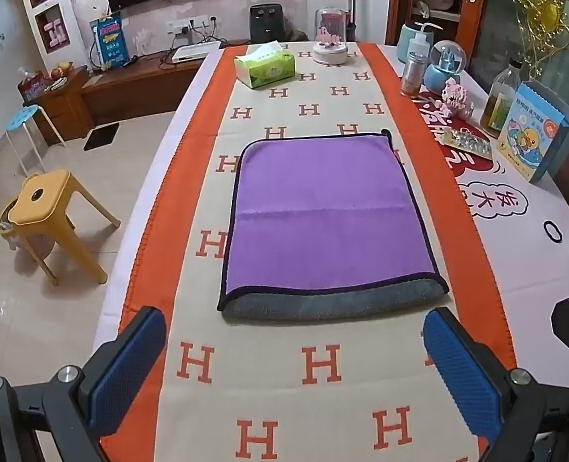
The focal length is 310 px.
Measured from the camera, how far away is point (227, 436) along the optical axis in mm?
283

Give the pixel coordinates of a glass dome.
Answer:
[331, 36]

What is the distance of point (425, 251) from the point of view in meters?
0.41

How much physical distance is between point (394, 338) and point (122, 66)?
2567 millimetres

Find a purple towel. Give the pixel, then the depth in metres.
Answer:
[324,214], 0.460 metres

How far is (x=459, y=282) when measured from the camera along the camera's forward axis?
1.244 feet

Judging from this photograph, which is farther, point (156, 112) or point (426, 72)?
point (156, 112)

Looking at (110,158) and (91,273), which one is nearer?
(91,273)

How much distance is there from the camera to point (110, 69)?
1939 millimetres

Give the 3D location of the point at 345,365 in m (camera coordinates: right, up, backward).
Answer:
(0.070, -0.157, -0.329)

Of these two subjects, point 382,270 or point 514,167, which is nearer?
point 382,270

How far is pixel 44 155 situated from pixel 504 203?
2.90 metres

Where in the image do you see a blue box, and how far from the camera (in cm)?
[534,134], 43.9 cm

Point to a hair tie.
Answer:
[554,230]

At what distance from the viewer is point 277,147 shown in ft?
1.82

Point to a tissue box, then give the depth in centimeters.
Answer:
(266, 70), 69.2 centimeters

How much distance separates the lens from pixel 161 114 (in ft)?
6.71

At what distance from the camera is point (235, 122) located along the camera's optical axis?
625 millimetres

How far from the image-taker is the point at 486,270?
386 mm

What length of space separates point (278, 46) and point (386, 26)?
1.22 metres

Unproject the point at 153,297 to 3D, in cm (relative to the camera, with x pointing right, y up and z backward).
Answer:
(-18.1, -9.2, -39.1)

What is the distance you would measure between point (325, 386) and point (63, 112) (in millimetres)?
2547
